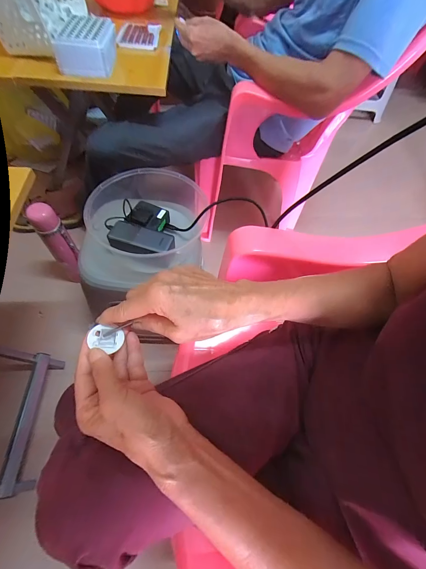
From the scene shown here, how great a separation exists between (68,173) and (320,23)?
38.86 inches

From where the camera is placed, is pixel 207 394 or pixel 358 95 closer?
pixel 207 394

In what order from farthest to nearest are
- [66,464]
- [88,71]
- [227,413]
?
[88,71] → [227,413] → [66,464]

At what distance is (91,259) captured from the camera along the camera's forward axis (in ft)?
1.732

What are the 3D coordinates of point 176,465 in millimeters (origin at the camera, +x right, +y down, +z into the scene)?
(-27, 138, 201)

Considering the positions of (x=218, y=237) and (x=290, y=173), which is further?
(x=218, y=237)

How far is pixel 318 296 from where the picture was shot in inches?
10.56

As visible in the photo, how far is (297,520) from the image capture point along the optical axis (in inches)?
8.46

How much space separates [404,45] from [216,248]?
2.256 feet

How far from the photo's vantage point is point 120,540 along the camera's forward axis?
21.1 cm

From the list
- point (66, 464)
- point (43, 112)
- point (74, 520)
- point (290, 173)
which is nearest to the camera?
point (74, 520)

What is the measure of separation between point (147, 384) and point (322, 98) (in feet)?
2.035

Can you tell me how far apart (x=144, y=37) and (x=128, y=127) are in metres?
0.257

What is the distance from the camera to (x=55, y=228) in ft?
2.210

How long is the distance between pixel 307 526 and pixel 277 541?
34 millimetres

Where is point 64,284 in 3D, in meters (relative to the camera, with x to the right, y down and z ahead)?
(-0.476, 0.001, 0.848)

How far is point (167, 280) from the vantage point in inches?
9.37

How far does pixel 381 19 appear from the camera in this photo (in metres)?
0.459

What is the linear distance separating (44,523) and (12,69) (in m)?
0.812

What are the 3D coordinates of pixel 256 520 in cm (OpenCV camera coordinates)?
(3.3, 18.0, 20.2)

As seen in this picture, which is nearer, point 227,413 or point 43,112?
point 227,413

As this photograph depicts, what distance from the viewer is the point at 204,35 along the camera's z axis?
1.808 feet

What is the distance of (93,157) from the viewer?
59.1cm
